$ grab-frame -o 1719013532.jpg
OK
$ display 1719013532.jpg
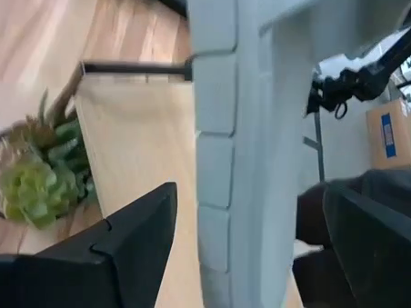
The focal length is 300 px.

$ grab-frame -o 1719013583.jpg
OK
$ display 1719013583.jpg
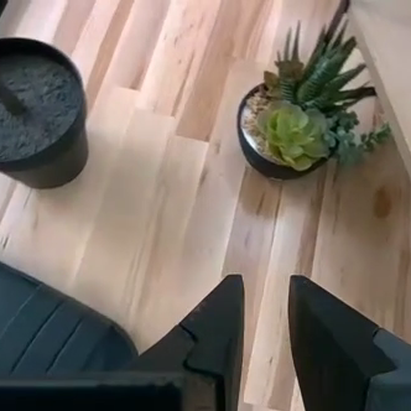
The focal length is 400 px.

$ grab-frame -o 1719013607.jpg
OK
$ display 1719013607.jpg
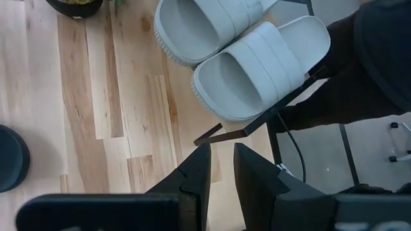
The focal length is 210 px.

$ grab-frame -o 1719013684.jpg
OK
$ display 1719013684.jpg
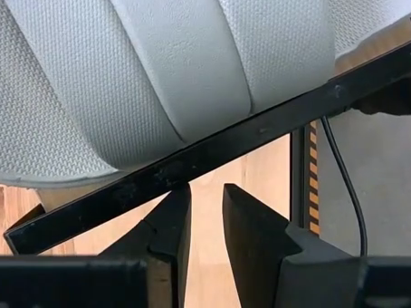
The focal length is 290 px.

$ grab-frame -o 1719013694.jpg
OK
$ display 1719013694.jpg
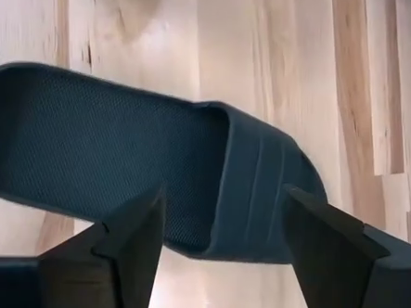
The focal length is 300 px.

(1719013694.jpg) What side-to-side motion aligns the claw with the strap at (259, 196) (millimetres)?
right: 23
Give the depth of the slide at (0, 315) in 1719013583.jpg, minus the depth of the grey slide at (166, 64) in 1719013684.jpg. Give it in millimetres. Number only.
257
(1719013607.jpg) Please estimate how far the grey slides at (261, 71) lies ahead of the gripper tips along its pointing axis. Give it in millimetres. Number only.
160
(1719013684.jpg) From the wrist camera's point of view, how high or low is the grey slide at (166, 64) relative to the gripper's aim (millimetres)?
up: 50
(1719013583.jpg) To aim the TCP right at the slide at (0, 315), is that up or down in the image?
down
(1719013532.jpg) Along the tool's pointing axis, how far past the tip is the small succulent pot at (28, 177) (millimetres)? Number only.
146
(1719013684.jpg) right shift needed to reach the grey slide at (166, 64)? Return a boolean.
False
